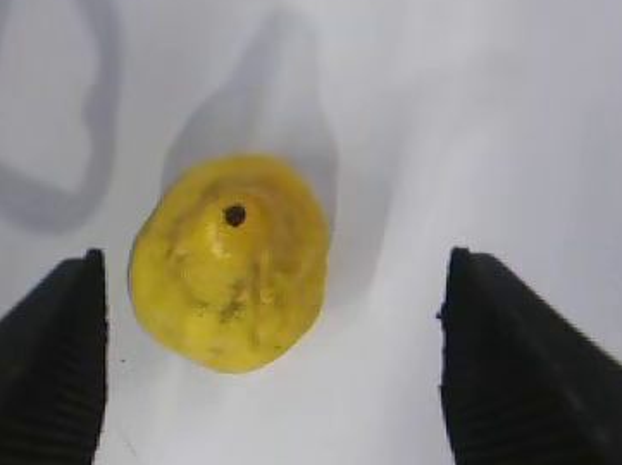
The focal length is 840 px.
**Question:** Estimate the camera's range to point (43, 52).
**Answer:** 14.4 inches

**Question:** Of the two, point (37, 457) and point (123, 450), which one is farther back?
**Answer:** Point (123, 450)

**Question:** What's the z-distance of point (464, 443) from the camera?
**Answer:** 4.5 inches

**Question:** Give the depth of point (314, 395) relative to the camera.
**Answer:** 13.6 inches

**Question:** how far away is point (4, 31) from the camera in this shot
**Answer:** 14.5 inches

**Question:** What distance is point (326, 365) from the camera at?
**Answer:** 13.6 inches

**Question:** What is the true 3D distance from point (314, 395) to point (123, 450)?
**Answer:** 3.2 inches

**Question:** How far do you reckon point (43, 52) is from point (326, 365)?
**Answer:** 7.2 inches

